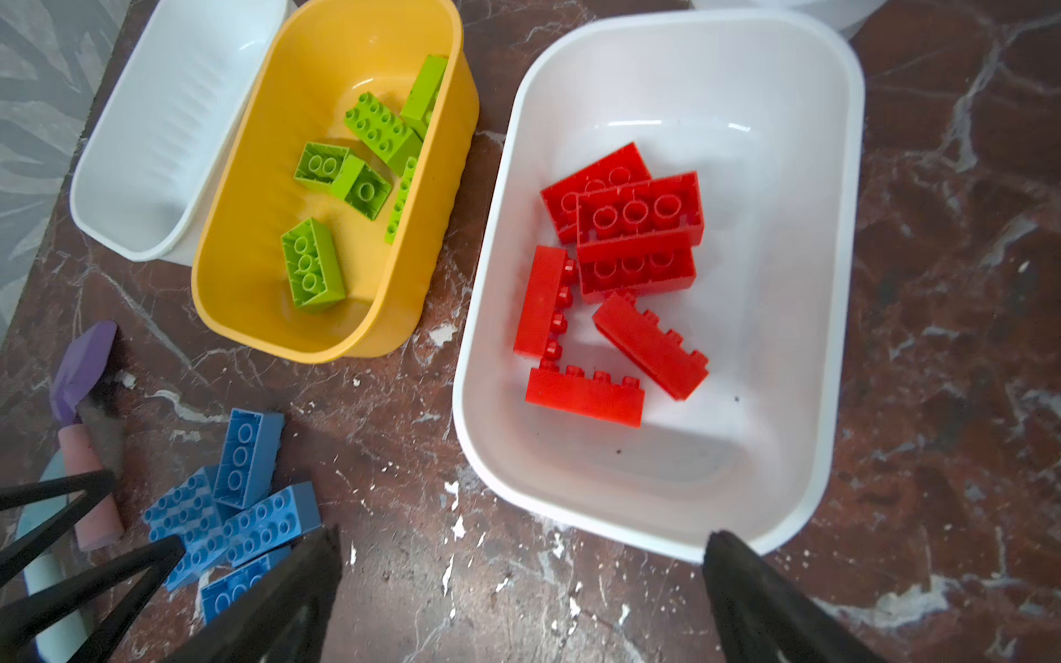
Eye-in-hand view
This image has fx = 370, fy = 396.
Looking at the gripper camera image, is the blue lego at <252, 438> narrower than 2 cm? Write 1 for yes and 0 for no.
0
Answer farther or closer: relative to the camera, which way must the yellow container at <348, 47> move to reach the red lego at <676, 367>?
closer
Toward which side of the frame must the blue lego at <252, 438> be moved to get to the red lego at <676, 367>? Say left or right.
right
